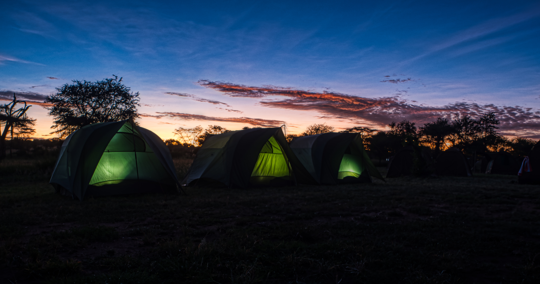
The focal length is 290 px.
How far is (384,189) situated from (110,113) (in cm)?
2554

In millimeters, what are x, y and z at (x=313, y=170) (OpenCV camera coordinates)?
(1943, 1259, 12654)

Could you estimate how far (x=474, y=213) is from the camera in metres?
6.42

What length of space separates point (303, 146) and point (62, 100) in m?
24.1

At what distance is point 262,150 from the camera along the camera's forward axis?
41.4 feet

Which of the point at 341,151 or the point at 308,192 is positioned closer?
the point at 308,192

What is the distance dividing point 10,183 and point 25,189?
2.86 metres

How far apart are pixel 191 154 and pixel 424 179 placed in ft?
83.4

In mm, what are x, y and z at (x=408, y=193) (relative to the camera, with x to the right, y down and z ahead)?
(4660, 1729, 9568)

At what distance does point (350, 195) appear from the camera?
8.87m

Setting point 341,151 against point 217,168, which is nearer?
point 217,168

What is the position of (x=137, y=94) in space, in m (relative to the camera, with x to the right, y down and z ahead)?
(-12.96, -4.64, 28.32)

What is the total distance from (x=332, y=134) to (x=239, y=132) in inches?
184

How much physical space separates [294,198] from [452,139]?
4528 centimetres

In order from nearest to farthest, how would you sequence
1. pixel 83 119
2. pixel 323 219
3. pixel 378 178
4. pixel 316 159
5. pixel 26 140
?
pixel 323 219 < pixel 316 159 < pixel 378 178 < pixel 83 119 < pixel 26 140

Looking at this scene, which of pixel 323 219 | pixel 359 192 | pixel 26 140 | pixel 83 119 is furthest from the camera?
pixel 26 140

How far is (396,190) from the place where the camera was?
10412mm

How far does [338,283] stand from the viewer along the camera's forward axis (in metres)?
2.91

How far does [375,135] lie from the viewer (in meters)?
53.1

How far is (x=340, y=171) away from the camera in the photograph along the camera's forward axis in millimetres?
13802

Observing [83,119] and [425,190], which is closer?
[425,190]

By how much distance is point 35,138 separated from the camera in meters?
44.2

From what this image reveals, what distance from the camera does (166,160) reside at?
9218mm
